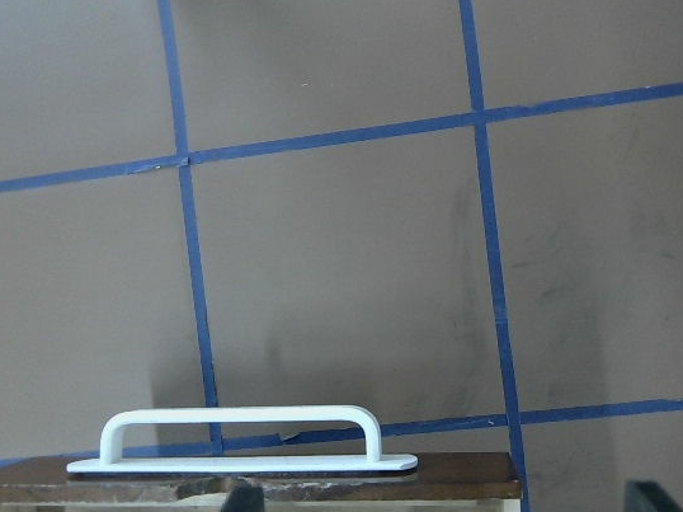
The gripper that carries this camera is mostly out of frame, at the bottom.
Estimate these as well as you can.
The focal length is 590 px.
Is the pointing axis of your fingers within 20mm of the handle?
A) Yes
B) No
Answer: B)
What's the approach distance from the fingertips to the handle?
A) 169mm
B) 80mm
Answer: A)
